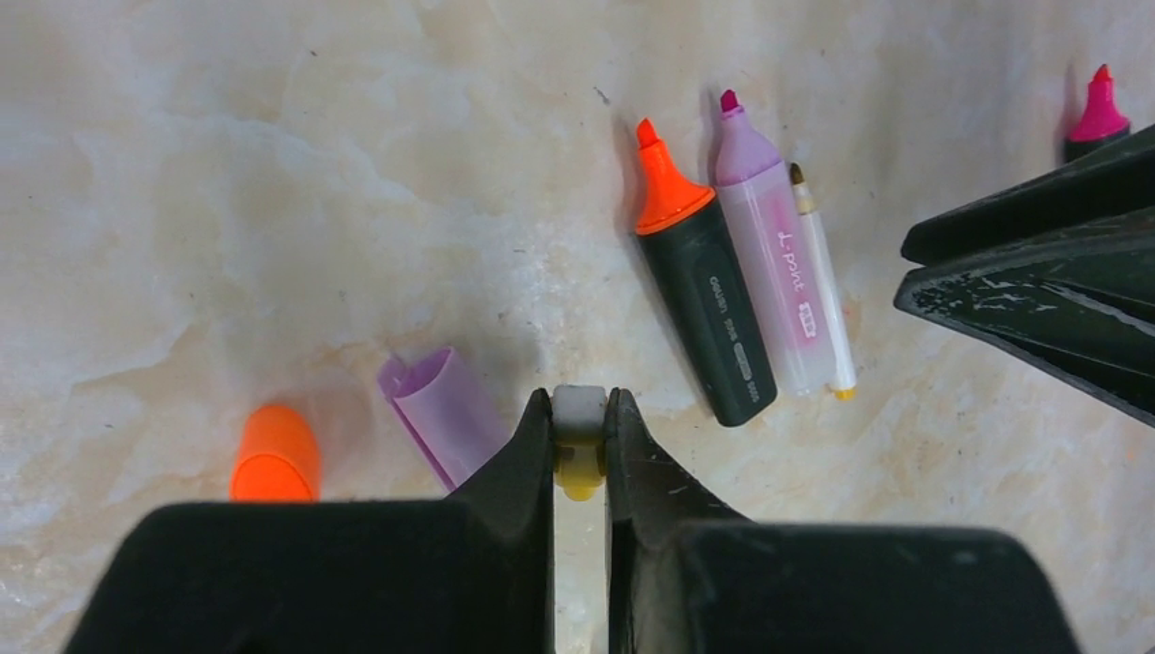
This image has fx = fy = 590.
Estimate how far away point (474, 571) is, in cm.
4.2
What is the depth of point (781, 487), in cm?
22.2
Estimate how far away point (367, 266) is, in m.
0.148
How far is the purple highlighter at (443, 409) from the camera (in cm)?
14.2
